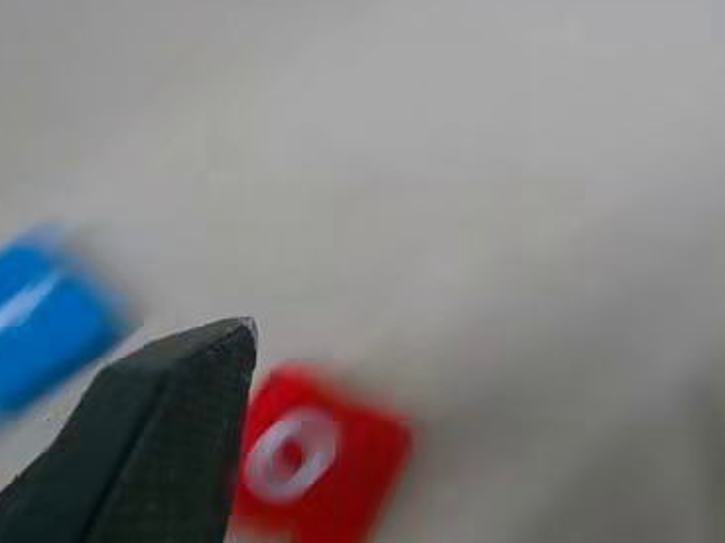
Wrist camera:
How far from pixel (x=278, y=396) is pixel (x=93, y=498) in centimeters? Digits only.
8.2

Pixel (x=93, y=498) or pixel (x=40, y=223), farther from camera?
pixel (x=40, y=223)

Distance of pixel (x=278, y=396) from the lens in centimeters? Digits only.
14.5

